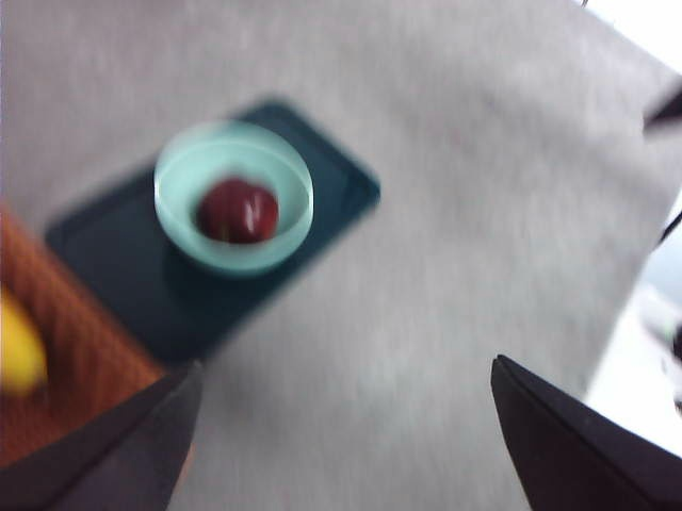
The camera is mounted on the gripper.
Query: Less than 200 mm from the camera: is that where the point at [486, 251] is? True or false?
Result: false
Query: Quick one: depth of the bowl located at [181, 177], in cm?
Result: about 40.0 cm
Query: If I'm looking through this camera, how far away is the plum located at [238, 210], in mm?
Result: about 381 mm
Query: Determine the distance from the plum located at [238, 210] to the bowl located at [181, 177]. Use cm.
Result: about 6.1 cm
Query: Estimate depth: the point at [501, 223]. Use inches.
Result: about 20.3 in
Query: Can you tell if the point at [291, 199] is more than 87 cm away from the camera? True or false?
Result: false
